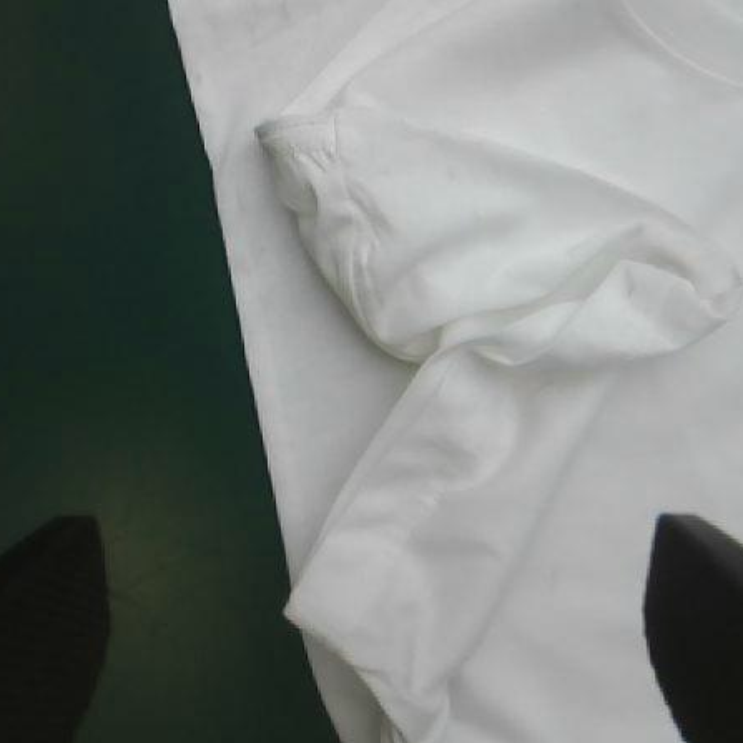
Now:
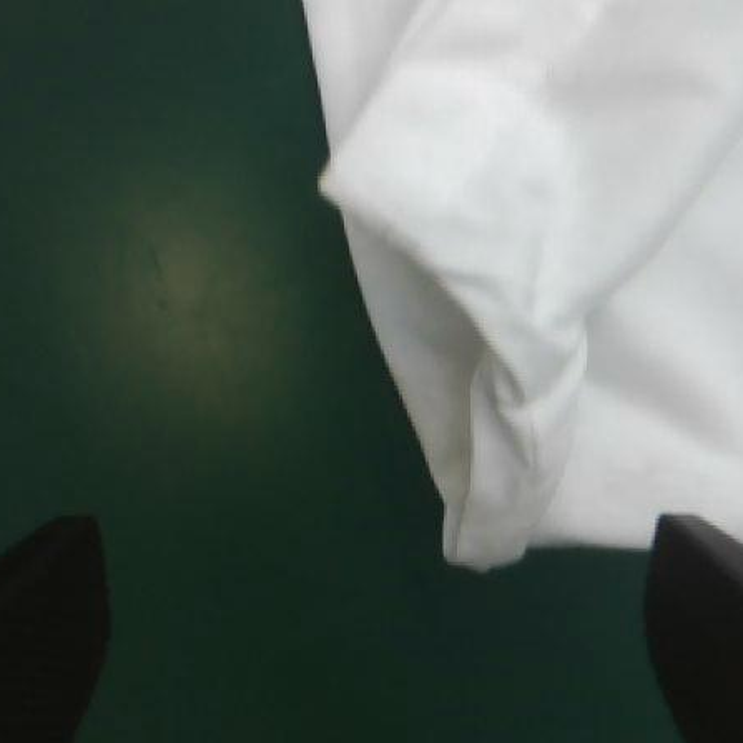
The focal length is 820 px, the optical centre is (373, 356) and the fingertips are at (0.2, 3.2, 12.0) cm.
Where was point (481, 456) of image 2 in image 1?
out of view
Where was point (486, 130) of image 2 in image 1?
[377, 573]
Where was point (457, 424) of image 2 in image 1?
out of view
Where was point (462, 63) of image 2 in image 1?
[363, 533]
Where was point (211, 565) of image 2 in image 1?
out of view
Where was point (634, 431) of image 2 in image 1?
out of view
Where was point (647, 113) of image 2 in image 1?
[465, 562]
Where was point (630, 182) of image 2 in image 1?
[460, 602]
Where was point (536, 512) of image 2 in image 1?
out of view
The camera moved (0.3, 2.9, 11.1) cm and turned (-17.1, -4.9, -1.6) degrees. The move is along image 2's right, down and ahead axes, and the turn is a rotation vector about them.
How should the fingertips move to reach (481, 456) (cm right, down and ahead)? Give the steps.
In image 1: out of view, so can't triangulate
Depth by eye ≈ 15.8 cm
Right of the camera = (x - centre x) × depth / focal length = (481 - 373) × 15.8 / 820 = 2.1 cm
Down from the camera = (y - centre y) × depth / focal length = (456 - 356) × 15.8 / 820 = 1.9 cm
Offset = (right, down, depth) - fingertips = (2.1, 1.9, 15.8) - (0.2, 3.2, 12.0) = (1.9, -1.3, 3.8) cm
If I closed now, would that point be between the fingertips? no
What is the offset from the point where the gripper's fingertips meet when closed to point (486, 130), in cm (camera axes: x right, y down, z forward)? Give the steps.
In image 1: (377, 573)
Lens distortion: small
With the camera's turn undone = (377, 573) rotated by (17.1, 4.9, 1.6) degrees = (444, 325)
Parallax in y = 325 - 130 = 195 px
Pixels from centre = 325 - 356 = -31 px
Depth = (focal length × move down - pixels from centre × move ahead) / parallax = (820 × 2.9 - (-31) × 11.1) / 195 = (2378 - (-344.1)) / 195 = 2722.1 / 195 = 14.0 cm
Right of the camera = (x - centre x) × depth / focal length = (486 - 373) × 14.0 / 820 = 1.9 cm
Down from the camera = (y - centre y) × depth / focal length = (130 - 356) × 14.0 / 820 = -3.9 cm
Offset = (right, down, depth) - fingertips = (1.9, -3.9, 14.0) - (0.2, 3.2, 12.0) = (1.7, -7.1, 2.0) cm
If I closed now, would that point be between the fingertips? no
